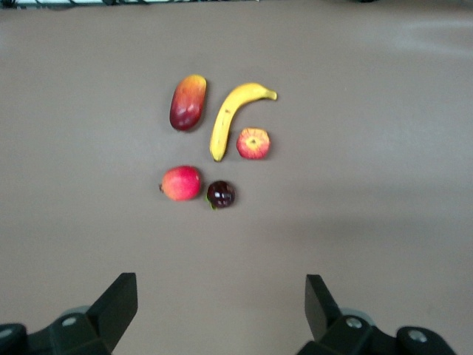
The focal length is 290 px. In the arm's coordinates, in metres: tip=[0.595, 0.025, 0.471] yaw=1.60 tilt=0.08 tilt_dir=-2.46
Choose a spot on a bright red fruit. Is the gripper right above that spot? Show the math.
Bright red fruit: pixel (179, 185)
Where the gripper would land: (245, 203)
Offset right in the image ≈ -0.130 m
Offset up in the image ≈ 0.046 m
Image right, in the arm's axes = (cos(yaw), sin(yaw)) = (cos(1.60), sin(1.60)) = (-0.029, 1.000)
Image up, in the arm's axes = (-sin(yaw), cos(yaw)) = (-1.000, -0.029)
Move = offset right × image right + offset up × image up = -0.130 × (-0.029, 1.000) + 0.046 × (-1.000, -0.029) = (-0.042, -0.131) m
Target = tip + move = (0.595, 0.025) + (-0.042, -0.131) = (0.553, -0.106) m
Distance to move = √((-0.042)² + (-0.131)²) = 0.138 m
Lined up (within 0.02 m)? 0.138 ≥ 0.02, so no
